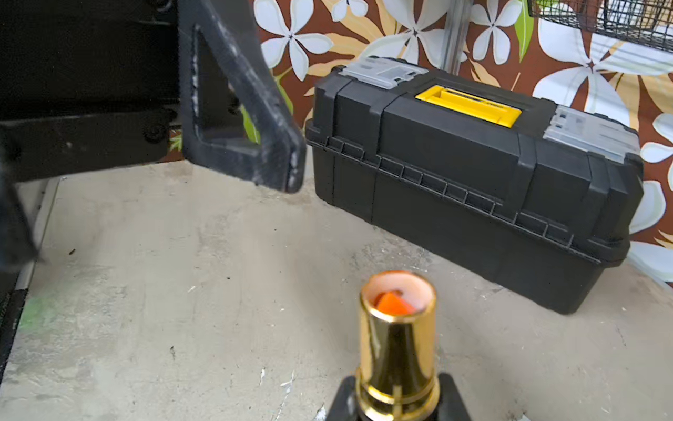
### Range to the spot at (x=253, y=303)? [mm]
The camera is 408 mm from the spot at (x=253, y=303).

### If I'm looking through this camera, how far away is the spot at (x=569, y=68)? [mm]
Looks like 538 mm.

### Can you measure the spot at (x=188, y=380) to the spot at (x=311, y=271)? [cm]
Estimated: 15.9 cm.

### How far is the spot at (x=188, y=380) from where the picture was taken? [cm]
The depth is 34.4 cm.

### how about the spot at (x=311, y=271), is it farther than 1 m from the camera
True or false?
false

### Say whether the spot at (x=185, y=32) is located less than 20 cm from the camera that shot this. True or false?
true

